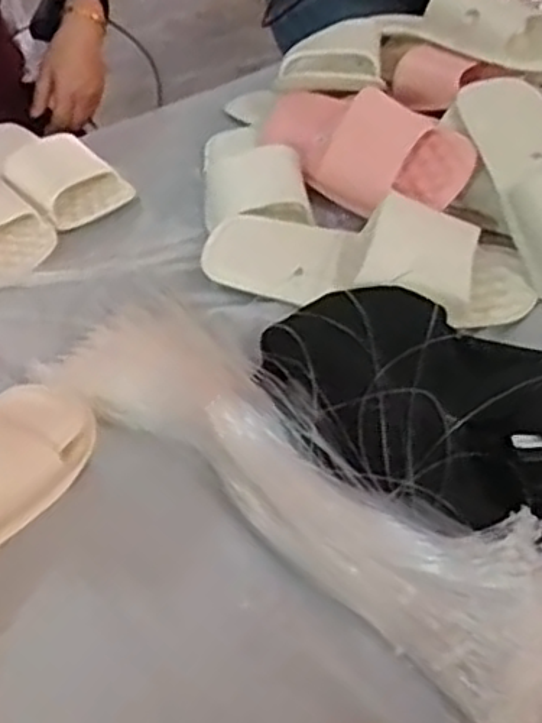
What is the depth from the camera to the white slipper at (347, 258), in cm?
74.7
